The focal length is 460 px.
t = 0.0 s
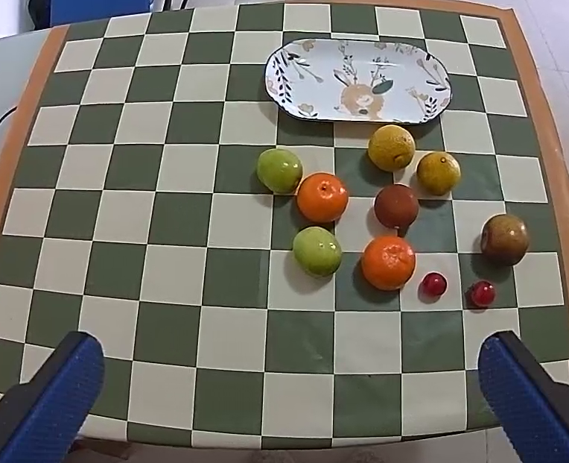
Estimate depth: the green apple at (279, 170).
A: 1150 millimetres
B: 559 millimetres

B

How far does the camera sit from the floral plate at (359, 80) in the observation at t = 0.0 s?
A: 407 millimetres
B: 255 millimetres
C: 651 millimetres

C

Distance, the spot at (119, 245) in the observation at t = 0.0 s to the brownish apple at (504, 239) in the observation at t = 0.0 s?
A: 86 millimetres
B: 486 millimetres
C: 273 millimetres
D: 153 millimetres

B

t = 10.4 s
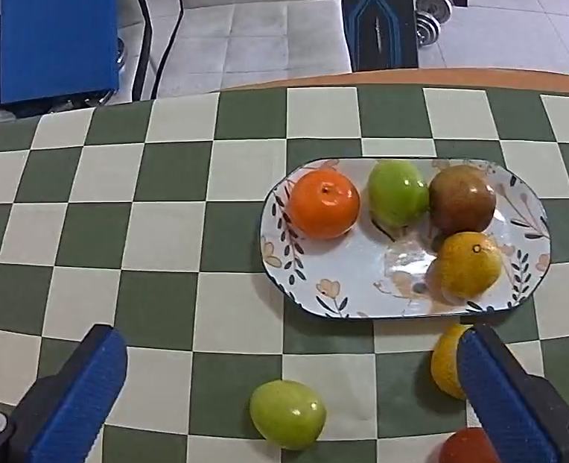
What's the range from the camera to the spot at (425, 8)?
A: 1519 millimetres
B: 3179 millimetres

A

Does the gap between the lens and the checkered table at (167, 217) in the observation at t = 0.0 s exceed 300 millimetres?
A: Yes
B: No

A

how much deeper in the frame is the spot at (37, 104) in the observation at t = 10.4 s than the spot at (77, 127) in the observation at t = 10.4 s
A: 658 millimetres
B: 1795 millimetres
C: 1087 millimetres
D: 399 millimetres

D

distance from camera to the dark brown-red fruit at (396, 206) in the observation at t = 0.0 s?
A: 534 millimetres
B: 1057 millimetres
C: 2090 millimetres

A

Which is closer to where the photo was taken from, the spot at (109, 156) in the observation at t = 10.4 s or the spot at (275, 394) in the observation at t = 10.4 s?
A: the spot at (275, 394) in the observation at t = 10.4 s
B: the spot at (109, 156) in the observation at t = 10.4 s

A

